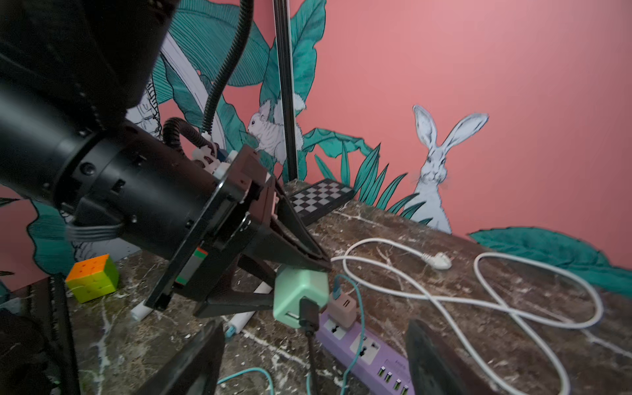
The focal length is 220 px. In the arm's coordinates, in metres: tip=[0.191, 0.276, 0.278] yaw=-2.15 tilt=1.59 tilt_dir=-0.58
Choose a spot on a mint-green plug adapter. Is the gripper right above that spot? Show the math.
Mint-green plug adapter: pixel (296, 293)
Where the gripper would land: below the picture
Gap right in the picture ~ -0.012 m
Gap up in the picture ~ 0.044 m
Picture right, in the arm's axes = (cos(yaw), sin(yaw)) = (cos(-2.15), sin(-2.15)) = (-0.547, -0.837)
Picture up, in the arm's axes = (-sin(yaw), cos(yaw)) = (0.837, -0.547)
Move = gap right * picture right + gap up * picture up = -0.012 * (-0.547, -0.837) + 0.044 * (0.837, -0.547) = (0.043, -0.014) m
Goal = tip + move = (0.191, 0.276) + (0.043, -0.014) = (0.234, 0.262) m
Length of the move = sqrt(0.043**2 + (-0.014)**2) = 0.045 m
Lined up (within 0.02 m)? 0.045 >= 0.02, so no
